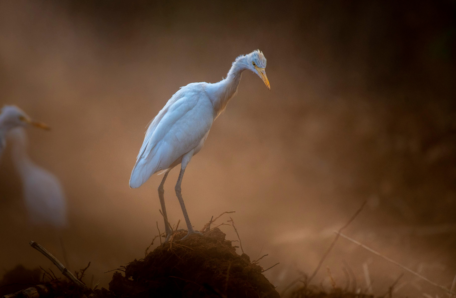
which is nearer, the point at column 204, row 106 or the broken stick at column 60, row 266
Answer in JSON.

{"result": "broken stick at column 60, row 266"}

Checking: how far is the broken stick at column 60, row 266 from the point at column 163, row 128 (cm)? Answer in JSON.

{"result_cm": 48.0}

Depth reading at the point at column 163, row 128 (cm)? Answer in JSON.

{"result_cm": 103.4}

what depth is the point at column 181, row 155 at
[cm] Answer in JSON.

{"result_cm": 104.1}

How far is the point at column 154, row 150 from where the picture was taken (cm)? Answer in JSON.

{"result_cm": 102.3}

